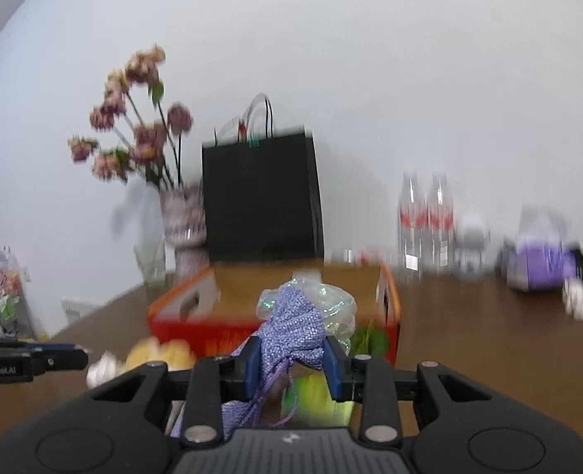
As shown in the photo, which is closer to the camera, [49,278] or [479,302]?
[479,302]

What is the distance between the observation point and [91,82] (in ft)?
2.815

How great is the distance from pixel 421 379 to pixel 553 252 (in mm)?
617

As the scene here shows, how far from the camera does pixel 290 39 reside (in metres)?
0.668

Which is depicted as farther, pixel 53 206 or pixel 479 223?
pixel 53 206

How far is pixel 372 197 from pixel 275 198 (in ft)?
0.747

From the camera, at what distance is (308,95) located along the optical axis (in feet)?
2.270

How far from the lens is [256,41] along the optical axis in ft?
2.264

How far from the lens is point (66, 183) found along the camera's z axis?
0.984m

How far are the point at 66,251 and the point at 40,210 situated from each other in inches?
11.09

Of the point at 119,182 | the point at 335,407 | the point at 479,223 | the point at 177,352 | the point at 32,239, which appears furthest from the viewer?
the point at 32,239

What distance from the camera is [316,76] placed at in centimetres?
67.5

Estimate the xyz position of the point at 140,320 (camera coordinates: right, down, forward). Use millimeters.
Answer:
(-299, 158, 541)

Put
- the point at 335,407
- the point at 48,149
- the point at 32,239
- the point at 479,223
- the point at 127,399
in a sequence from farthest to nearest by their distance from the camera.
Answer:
1. the point at 32,239
2. the point at 48,149
3. the point at 479,223
4. the point at 335,407
5. the point at 127,399

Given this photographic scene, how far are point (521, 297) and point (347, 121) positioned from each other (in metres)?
0.535

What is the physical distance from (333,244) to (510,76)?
64.1cm

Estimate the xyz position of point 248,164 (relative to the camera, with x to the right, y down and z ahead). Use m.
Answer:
(-0.092, -0.158, 0.653)

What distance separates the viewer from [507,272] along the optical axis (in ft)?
1.835

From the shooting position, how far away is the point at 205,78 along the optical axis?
0.748m

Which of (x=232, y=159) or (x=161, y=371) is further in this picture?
(x=232, y=159)

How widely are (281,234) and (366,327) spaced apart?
0.367 m

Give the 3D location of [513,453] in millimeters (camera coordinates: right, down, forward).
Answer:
(44, 40, 37)

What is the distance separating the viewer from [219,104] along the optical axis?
0.754 m
